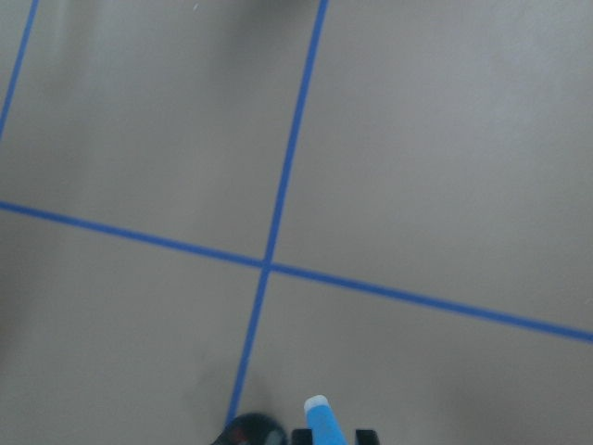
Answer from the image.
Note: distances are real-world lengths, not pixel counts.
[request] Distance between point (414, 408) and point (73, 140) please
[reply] 20.5 inches
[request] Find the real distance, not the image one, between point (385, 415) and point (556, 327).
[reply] 7.7 inches
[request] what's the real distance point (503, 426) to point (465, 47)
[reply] 15.9 inches
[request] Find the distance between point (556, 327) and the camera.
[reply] 17.0 inches
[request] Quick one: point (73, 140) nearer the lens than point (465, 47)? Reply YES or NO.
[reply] NO
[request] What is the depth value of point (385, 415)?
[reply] 17.8 inches
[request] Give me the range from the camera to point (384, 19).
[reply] 19.4 inches
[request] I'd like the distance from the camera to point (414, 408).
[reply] 17.6 inches
